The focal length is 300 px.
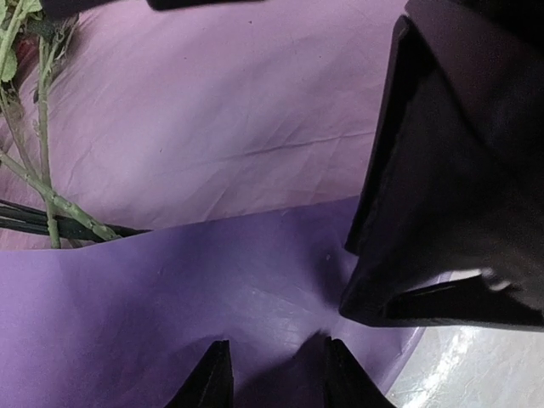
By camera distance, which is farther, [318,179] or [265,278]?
[318,179]

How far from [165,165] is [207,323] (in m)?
0.079

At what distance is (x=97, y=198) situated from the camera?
5.50 inches

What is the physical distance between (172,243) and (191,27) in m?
0.148

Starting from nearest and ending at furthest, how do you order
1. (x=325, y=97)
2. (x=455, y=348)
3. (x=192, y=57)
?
(x=455, y=348)
(x=325, y=97)
(x=192, y=57)

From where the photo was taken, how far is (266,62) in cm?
14.9

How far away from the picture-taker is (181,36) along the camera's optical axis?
17.0cm

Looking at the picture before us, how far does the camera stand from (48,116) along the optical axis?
0.174m

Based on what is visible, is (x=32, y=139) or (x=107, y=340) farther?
(x=32, y=139)

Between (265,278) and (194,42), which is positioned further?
(194,42)

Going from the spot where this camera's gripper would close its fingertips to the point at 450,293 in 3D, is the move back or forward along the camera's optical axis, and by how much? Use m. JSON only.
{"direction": "back", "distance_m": 0.026}

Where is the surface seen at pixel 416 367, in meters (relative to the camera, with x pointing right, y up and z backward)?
(0.054, -0.061, -0.092)

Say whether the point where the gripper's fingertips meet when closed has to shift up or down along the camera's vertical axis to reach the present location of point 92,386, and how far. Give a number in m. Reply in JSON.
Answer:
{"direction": "down", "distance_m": 0.020}

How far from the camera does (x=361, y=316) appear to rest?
0.086 metres

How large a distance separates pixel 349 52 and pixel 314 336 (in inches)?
5.40

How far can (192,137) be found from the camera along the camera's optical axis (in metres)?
0.141

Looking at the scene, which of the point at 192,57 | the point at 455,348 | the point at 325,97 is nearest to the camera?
the point at 455,348

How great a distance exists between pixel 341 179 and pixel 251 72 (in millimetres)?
76

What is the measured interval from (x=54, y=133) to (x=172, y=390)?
18.0cm

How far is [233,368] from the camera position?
0.092 metres

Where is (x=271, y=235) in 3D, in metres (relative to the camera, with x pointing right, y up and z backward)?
(0.000, -0.011, -0.110)

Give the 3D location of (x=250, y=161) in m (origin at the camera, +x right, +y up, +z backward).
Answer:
(-0.010, 0.019, -0.131)

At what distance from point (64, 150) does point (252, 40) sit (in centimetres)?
13.6

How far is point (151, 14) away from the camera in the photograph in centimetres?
19.0

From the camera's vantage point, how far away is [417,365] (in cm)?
9.2

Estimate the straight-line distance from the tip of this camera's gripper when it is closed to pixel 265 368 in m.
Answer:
0.007

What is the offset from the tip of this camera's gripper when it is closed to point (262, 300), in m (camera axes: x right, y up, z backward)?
(-0.005, 0.018, -0.005)
